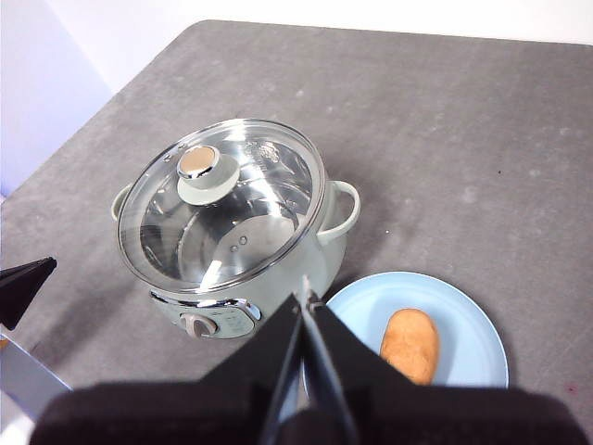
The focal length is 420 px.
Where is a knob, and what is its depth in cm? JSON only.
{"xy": [198, 324], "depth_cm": 43.0}
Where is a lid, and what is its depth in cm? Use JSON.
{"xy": [195, 213], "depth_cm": 55.1}
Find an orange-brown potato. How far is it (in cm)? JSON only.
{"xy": [410, 338], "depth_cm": 39.8}
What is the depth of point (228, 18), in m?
0.99
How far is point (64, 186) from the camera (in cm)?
77.1
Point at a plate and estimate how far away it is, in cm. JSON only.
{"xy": [473, 359], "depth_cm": 42.4}
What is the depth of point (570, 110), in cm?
57.7
